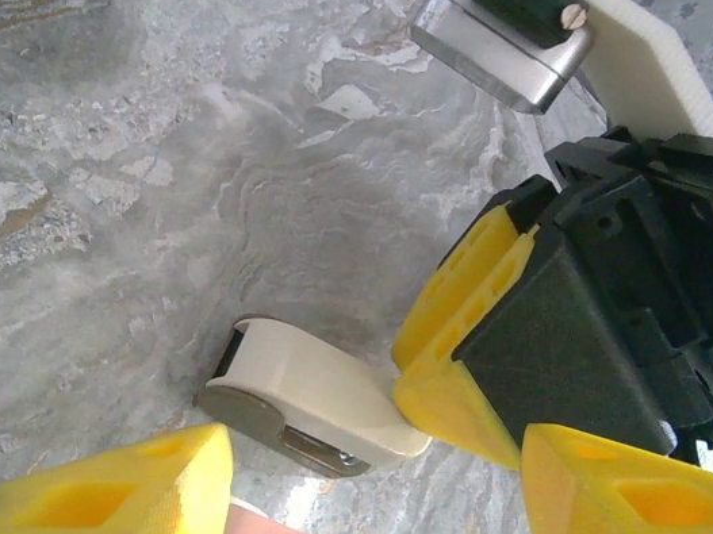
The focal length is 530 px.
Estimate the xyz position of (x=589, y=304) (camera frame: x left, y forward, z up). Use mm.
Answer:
(-52, 116, -8)

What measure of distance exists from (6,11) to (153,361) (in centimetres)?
12.4

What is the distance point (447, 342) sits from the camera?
136 mm

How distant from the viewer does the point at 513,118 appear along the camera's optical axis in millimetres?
347

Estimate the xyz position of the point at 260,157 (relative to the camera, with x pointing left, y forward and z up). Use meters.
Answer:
(0.038, 0.210, 0.043)

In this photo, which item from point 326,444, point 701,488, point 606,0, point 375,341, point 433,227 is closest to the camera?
point 701,488

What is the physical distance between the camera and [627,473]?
2.76 inches

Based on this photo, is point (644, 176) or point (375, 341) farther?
point (375, 341)

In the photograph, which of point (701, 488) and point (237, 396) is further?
point (237, 396)

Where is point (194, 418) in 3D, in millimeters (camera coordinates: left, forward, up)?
(48, 159, -45)

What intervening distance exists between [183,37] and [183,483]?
188 mm

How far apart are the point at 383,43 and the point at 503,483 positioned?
230 mm

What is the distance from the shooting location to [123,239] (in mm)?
167

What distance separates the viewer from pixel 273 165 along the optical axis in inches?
8.39

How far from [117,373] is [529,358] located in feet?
0.367

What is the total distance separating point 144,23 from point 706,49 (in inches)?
18.84

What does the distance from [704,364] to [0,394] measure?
17.1cm

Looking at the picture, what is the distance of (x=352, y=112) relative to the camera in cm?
25.3

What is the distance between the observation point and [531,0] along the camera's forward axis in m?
0.112

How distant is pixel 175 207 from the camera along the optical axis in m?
0.181

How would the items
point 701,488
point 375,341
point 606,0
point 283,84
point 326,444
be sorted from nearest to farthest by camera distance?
point 701,488
point 606,0
point 326,444
point 375,341
point 283,84

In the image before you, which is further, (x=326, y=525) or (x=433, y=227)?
(x=433, y=227)

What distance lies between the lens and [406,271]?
0.235 metres
